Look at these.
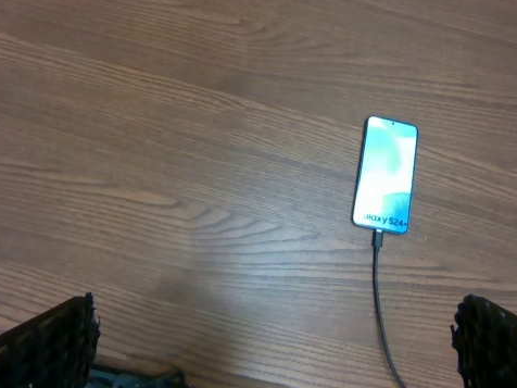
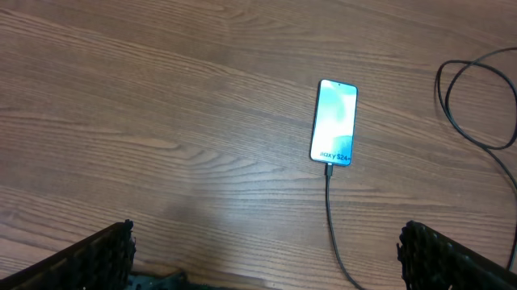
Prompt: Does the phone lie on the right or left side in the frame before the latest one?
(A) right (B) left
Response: A

